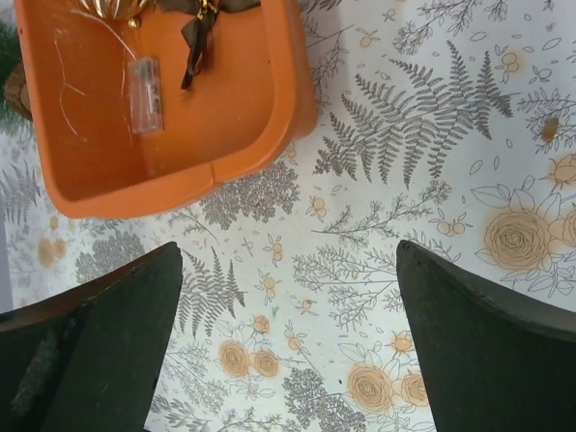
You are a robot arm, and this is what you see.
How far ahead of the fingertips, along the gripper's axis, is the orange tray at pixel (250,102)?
The gripper's remaining advance to be level with the orange tray at pixel (250,102) is 22.1 centimeters.
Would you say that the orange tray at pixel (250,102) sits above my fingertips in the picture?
Yes.
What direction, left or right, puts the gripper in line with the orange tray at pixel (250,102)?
The side of the gripper that the orange tray at pixel (250,102) is on is the left.
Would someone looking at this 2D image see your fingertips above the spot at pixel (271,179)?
No.
